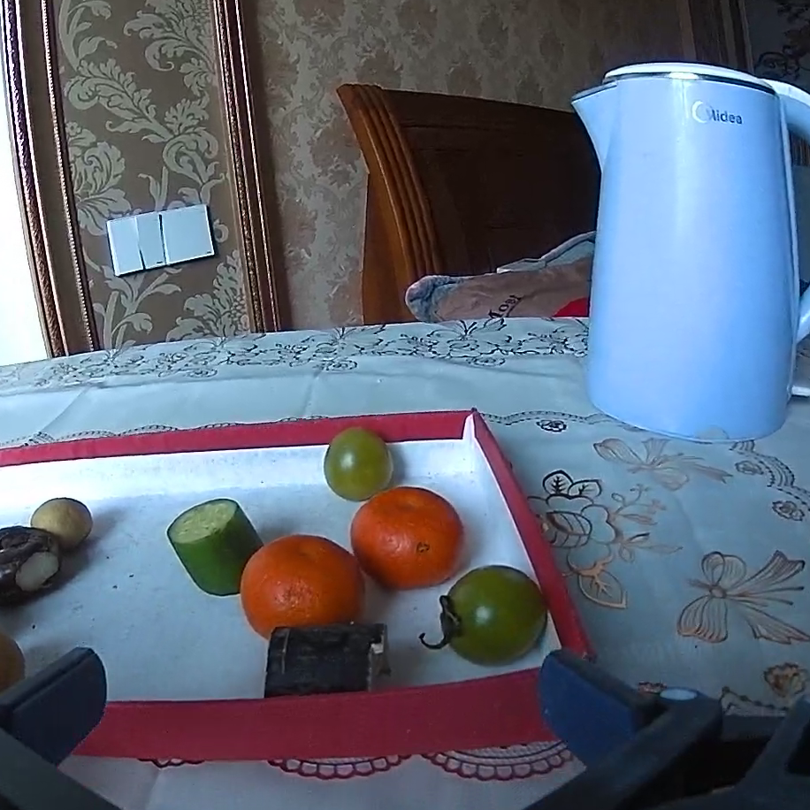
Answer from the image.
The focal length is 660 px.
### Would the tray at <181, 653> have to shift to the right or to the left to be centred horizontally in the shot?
right

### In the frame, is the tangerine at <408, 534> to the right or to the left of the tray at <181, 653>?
right

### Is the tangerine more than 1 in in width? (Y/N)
Y

